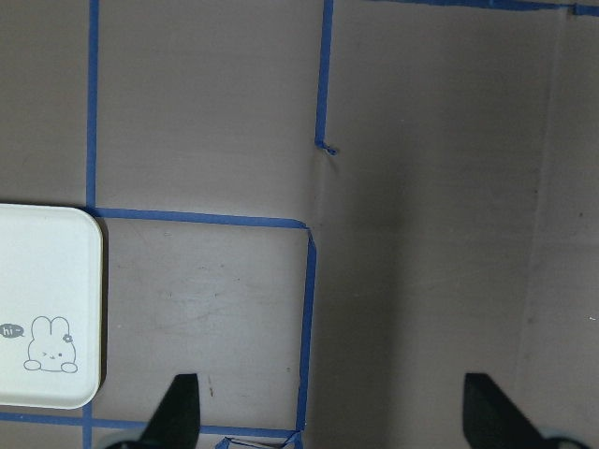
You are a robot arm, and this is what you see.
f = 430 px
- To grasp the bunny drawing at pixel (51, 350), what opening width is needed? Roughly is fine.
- Something like 5 cm.
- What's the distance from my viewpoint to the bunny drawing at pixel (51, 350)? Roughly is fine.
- Estimated at 48 cm.
